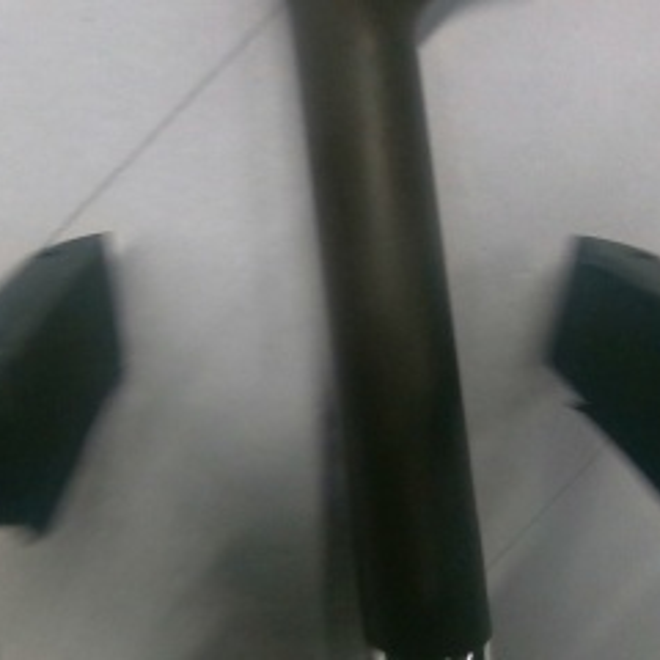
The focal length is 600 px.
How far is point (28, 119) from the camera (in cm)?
10.0
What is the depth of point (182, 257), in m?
0.10
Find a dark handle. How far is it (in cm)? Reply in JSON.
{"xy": [383, 342], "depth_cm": 8.5}
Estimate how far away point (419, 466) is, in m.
0.08
